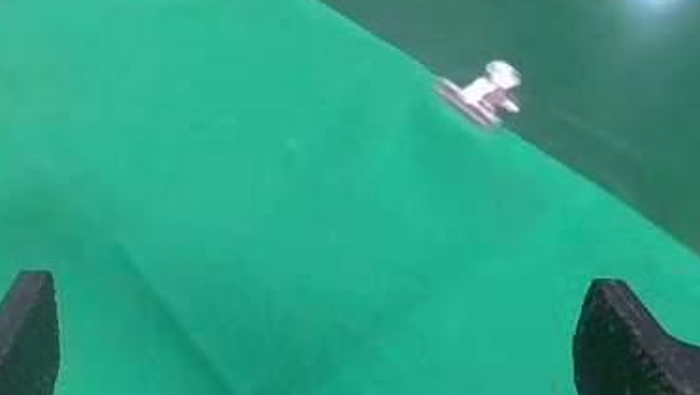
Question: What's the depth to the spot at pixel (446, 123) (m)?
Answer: 0.789m

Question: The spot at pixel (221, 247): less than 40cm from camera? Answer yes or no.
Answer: No

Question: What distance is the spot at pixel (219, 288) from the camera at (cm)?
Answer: 71.6cm

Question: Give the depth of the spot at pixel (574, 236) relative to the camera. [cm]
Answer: 65.6cm

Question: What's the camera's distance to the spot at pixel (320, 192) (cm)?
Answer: 77.6cm

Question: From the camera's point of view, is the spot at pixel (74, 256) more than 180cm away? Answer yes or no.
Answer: No

